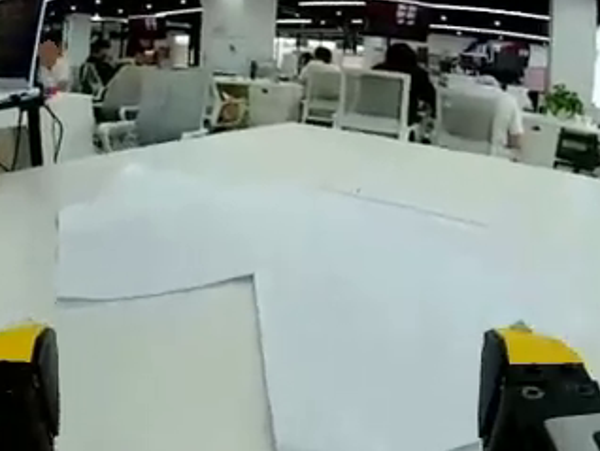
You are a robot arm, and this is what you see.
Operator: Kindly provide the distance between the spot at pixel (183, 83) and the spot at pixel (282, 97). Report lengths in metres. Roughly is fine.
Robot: The 3D distance between the spot at pixel (183, 83) and the spot at pixel (282, 97) comes to 1.72 m.
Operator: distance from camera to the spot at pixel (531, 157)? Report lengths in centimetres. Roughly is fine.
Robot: The depth of the spot at pixel (531, 157) is 275 cm.
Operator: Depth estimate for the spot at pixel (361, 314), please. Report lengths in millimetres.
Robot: The estimated depth of the spot at pixel (361, 314) from the camera is 340 mm.
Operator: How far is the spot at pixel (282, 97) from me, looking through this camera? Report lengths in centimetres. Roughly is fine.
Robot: The spot at pixel (282, 97) is at a depth of 379 cm.
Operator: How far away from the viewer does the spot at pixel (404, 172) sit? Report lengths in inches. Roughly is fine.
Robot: Measured from the camera, the spot at pixel (404, 172) is 32 in away.
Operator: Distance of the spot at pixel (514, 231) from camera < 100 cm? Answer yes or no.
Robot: yes
